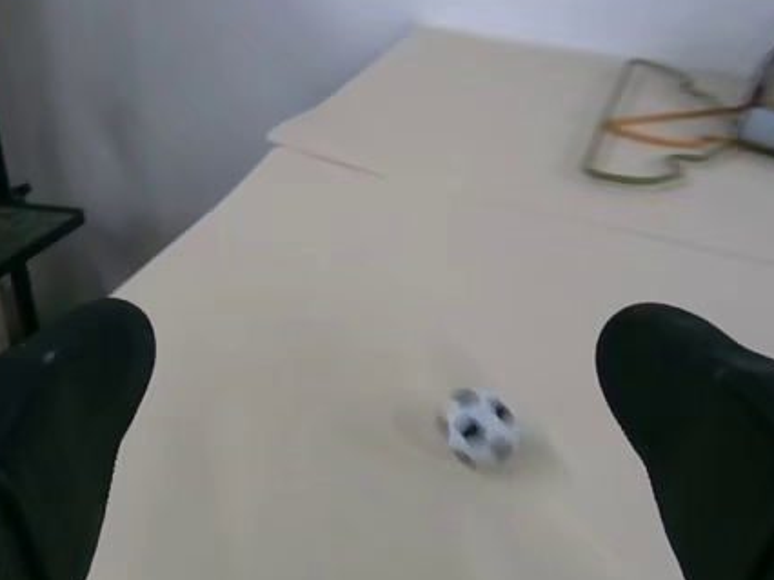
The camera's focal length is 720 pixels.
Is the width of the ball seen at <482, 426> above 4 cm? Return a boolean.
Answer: false
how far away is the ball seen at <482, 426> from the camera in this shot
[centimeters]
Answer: about 22.0 cm
